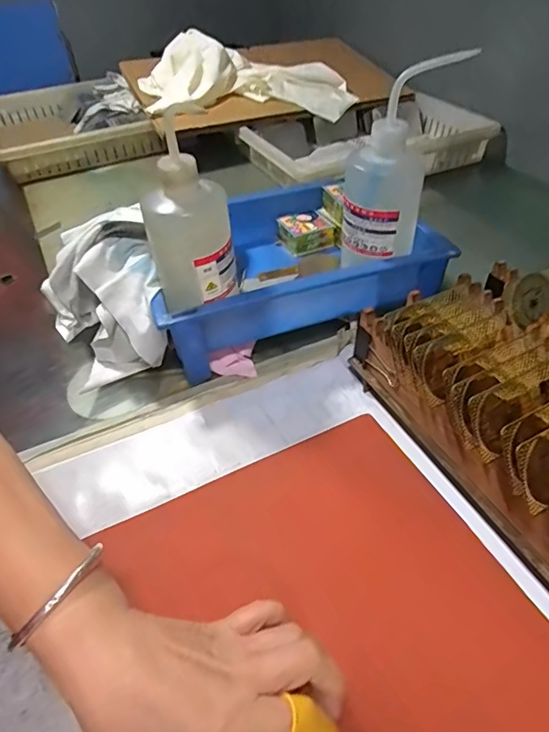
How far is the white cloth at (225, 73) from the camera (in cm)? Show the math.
Endpoints: (137, 87), (355, 95)
True size ≈ 40.2 cm
Size in pixels = √((355 - 137)² + (95 - 87)²) = 218 px
Focal length ≈ 480 px
Depth = focal length × true size / size in pixels = 480 × 40.2 / 218 = 88.5 cm
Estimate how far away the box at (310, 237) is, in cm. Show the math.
Endpoints: (276, 232), (337, 232)
True size ≈ 7.4 cm
Size in pixels = 337 - 276 = 61 px
Depth = focal length × true size / size in pixels = 480 × 7.4 / 61 = 58.2 cm
